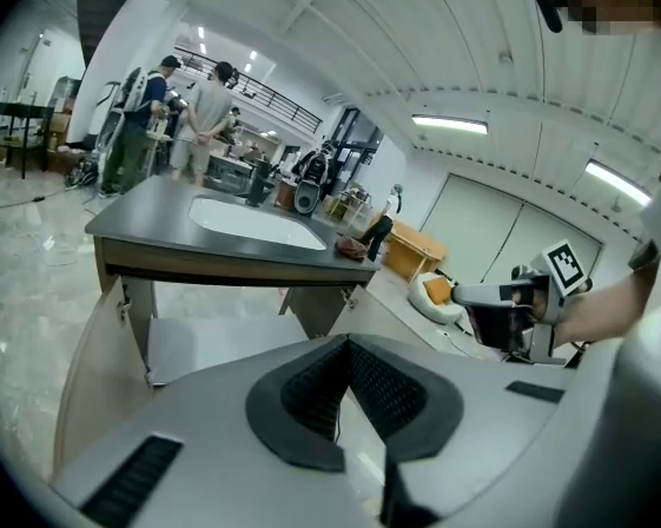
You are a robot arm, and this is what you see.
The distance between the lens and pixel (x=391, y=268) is 12.1 feet.
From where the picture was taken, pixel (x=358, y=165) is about 17.8 feet away.
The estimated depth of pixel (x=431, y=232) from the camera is 11.6 feet.
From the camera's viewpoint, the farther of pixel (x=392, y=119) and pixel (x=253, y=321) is pixel (x=392, y=119).
